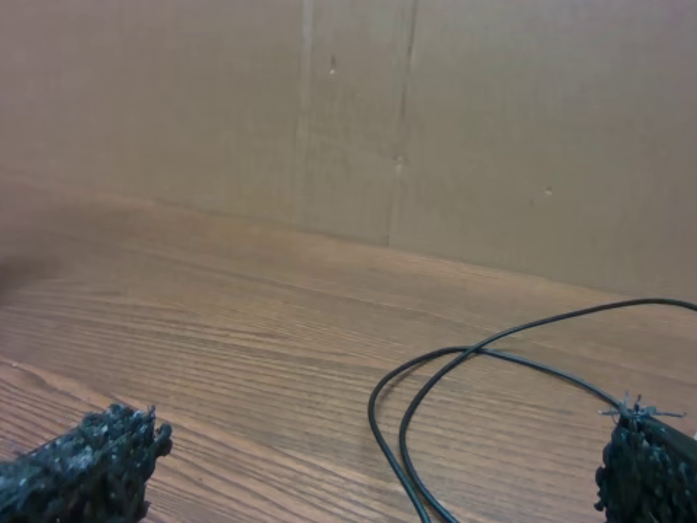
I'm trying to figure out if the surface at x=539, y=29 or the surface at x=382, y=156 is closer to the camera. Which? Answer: The surface at x=539, y=29
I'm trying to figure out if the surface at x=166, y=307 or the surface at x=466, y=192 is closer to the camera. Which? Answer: The surface at x=166, y=307
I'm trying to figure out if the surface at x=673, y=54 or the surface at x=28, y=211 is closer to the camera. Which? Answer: The surface at x=673, y=54
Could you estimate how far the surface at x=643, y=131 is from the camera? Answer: 19.8 inches
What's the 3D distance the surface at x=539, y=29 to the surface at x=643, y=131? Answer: 6.5 inches
